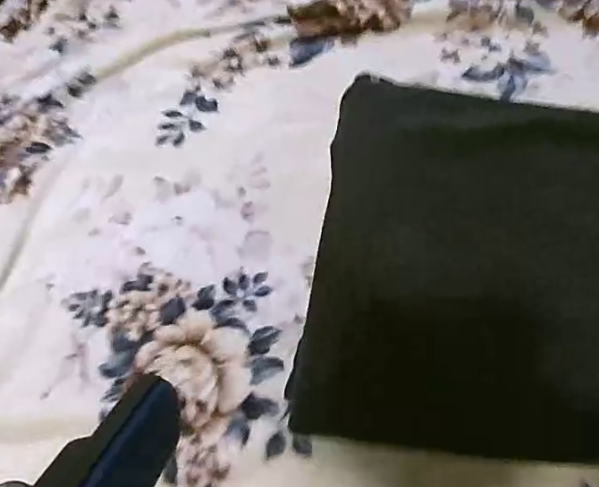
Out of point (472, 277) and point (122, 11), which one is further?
point (122, 11)

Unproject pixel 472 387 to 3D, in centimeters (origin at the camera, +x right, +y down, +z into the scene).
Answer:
(9.9, 8.6, 30.3)

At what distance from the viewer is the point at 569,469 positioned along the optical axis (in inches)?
13.33

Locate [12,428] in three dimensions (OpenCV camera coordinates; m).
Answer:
(-0.244, 0.152, 0.393)

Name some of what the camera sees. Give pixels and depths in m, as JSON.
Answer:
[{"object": "floral bedspread", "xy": [58, 183], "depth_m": 0.518}, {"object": "black garment", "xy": [533, 272], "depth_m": 0.321}]

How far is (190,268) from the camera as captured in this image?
1.487 ft

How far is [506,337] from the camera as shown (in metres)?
0.308

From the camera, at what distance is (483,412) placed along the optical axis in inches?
11.74

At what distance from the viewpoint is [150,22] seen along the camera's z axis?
0.634 meters

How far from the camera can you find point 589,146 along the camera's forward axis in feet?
1.158

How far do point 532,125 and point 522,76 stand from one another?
0.203 meters

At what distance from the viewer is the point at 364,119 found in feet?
1.245

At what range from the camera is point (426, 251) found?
1.105 ft

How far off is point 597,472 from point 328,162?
34.7cm

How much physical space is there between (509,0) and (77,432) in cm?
65.2

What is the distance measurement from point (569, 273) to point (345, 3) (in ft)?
1.455

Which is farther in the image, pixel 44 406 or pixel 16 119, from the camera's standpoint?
pixel 16 119

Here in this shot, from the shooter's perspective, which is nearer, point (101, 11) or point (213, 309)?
point (213, 309)
